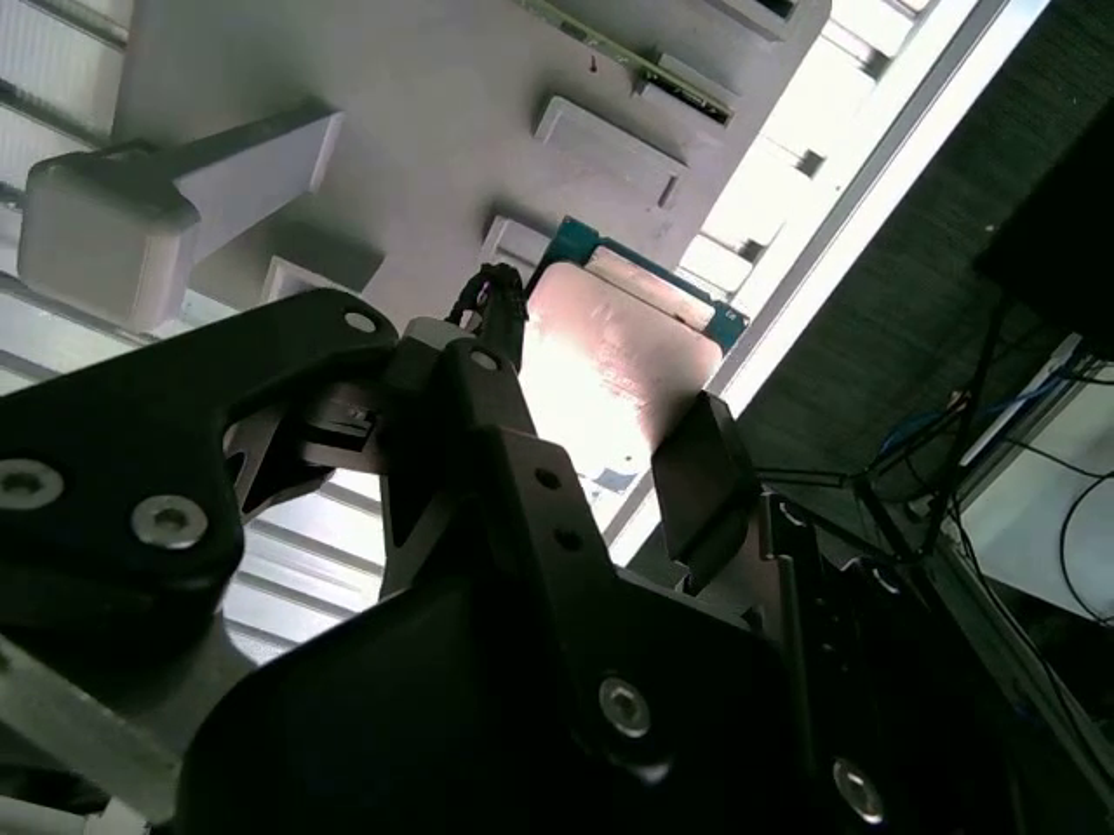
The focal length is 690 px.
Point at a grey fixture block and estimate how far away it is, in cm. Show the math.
Pixel: (601, 146)
Opposite edges: (543, 114), (676, 188)
Apparent span = sqrt((676 - 543)^2 + (188 - 114)^2) = 152 px
Physical span: about 5.5 cm
Depth = focal length * physical span / apparent span = 690 * 5.5 / 152 = 25.0 cm
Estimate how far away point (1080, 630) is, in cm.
147.9
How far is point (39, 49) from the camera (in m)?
0.250
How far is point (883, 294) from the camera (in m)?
1.156
